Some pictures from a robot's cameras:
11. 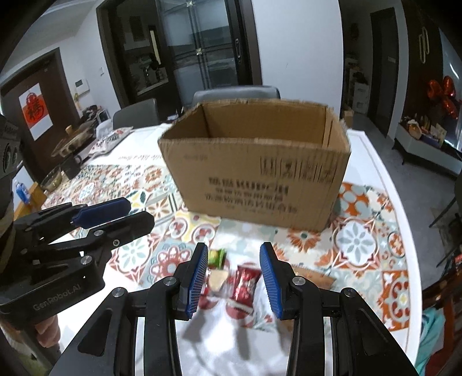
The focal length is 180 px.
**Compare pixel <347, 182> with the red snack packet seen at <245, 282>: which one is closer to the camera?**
The red snack packet seen at <245, 282>.

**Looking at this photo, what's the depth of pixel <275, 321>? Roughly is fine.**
175 mm.

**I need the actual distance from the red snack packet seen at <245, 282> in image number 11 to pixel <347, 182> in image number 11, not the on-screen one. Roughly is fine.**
283 mm.

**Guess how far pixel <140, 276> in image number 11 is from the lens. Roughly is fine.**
236 mm.

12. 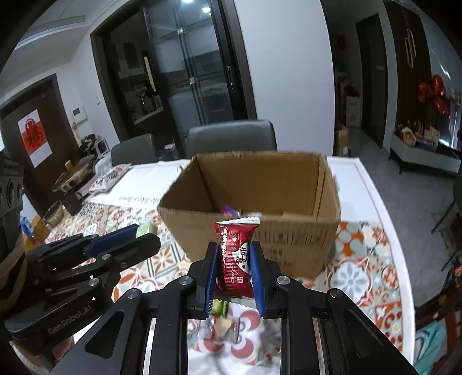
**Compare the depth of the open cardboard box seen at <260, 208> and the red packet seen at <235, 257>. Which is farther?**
The open cardboard box.

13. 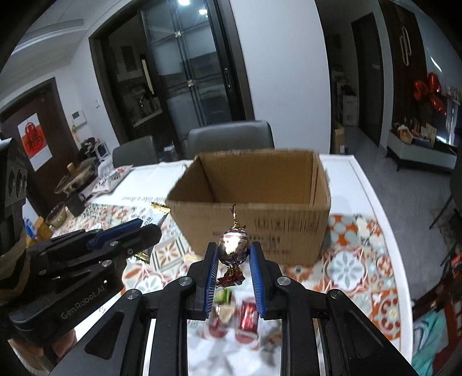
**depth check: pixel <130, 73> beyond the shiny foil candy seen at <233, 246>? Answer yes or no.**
Yes.

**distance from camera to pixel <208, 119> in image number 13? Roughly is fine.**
1457 mm.

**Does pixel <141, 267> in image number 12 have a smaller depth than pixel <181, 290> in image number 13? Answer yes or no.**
No.

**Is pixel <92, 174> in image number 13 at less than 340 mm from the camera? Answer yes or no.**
No.

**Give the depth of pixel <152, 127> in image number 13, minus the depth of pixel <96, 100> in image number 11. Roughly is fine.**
695 mm.

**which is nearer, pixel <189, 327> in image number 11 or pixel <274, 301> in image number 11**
Pixel <274, 301> in image number 11.

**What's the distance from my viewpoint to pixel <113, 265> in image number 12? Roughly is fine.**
84 mm.

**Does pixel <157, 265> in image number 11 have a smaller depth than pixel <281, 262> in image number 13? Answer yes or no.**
Yes.

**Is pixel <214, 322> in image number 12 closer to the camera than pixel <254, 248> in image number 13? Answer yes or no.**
No.

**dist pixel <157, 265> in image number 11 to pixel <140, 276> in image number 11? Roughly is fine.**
36 mm.

